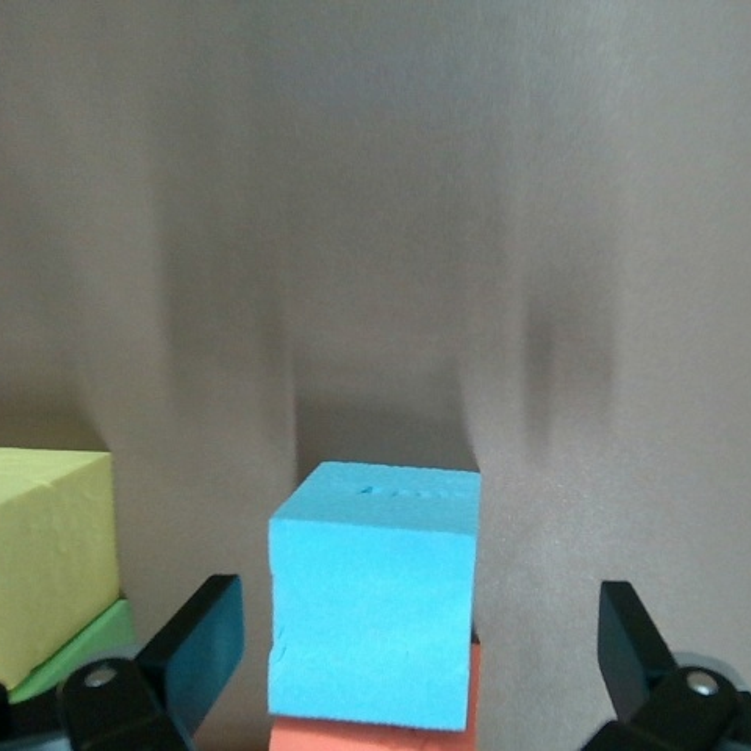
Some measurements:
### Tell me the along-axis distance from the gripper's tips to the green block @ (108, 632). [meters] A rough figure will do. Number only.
0.06

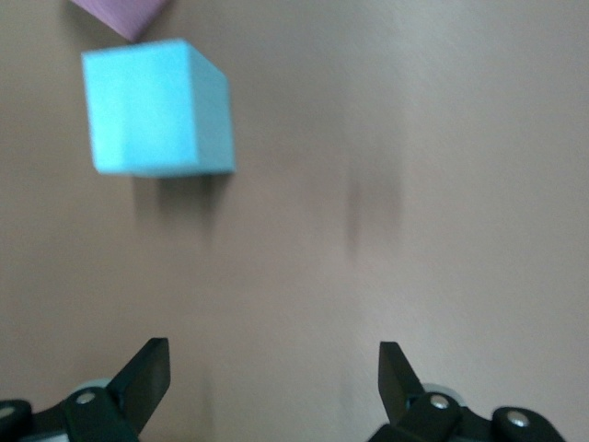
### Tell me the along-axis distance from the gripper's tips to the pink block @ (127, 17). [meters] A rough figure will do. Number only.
0.08

